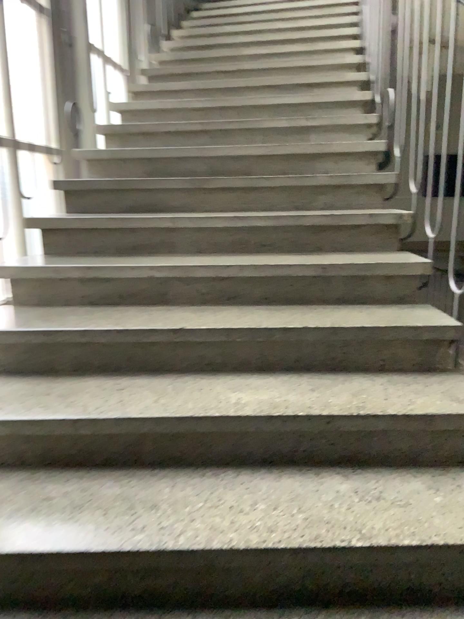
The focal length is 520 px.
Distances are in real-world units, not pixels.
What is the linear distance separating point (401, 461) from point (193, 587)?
25.3 inches

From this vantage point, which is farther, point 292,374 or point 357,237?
point 357,237

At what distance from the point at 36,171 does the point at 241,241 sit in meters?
1.33

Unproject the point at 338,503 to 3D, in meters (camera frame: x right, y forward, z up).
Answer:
(0.26, 1.23, -0.48)

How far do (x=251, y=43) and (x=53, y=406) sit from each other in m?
3.67

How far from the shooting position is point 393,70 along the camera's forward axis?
243 cm

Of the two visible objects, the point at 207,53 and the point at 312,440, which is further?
the point at 207,53

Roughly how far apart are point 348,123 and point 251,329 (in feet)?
5.70

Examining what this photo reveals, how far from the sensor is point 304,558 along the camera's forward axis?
3.57ft

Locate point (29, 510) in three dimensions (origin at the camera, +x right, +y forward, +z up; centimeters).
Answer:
(-48, 122, -49)

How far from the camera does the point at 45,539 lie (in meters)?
1.12

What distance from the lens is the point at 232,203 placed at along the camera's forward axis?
7.59 ft

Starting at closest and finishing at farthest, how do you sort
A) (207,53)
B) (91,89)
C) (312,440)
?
1. (312,440)
2. (91,89)
3. (207,53)

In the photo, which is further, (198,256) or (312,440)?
(198,256)

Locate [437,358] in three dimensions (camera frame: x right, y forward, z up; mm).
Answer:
(659, 1648, -176)

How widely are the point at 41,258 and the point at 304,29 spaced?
130 inches

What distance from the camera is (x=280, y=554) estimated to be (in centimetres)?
108

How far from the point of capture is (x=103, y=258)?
2072 millimetres

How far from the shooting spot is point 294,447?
1.40 meters

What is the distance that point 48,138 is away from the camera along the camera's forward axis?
2.82m

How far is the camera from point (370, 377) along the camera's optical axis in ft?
5.23

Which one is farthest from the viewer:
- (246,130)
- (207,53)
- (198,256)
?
(207,53)

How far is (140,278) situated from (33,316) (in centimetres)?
40
